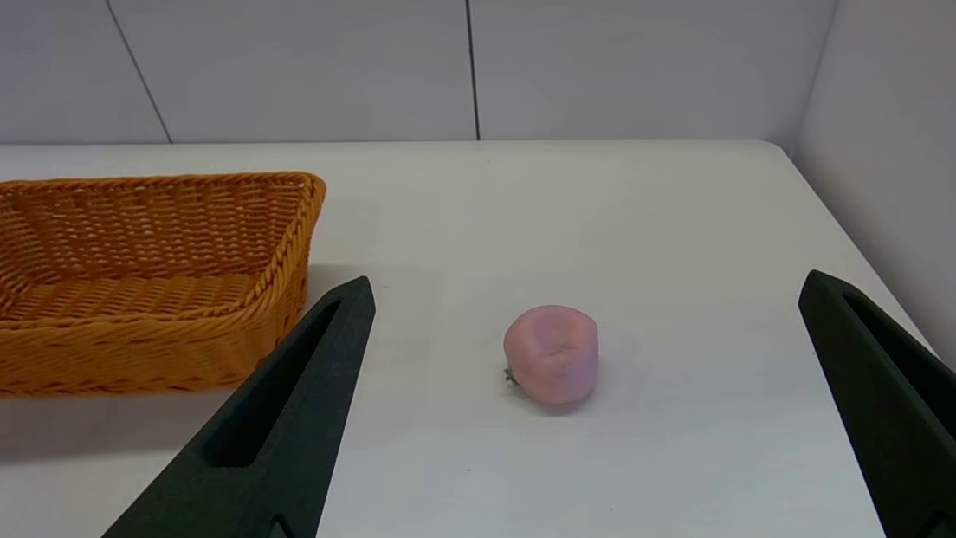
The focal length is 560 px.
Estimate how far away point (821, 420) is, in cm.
35.2
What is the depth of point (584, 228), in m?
0.54
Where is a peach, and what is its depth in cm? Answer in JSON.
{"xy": [551, 340], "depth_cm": 35.0}
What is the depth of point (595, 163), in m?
0.65
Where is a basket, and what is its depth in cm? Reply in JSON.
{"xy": [142, 269], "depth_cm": 47.6}
